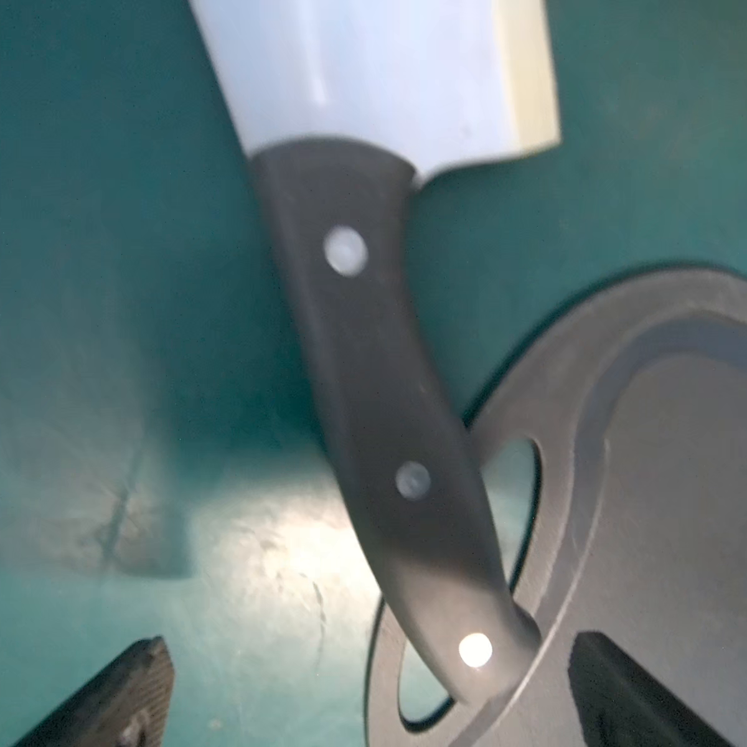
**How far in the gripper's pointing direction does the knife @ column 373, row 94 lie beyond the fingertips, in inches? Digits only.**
1.2

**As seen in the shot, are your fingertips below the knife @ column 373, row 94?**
yes

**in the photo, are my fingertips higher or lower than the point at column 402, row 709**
higher

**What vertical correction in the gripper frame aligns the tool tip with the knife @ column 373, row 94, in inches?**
3.9 up

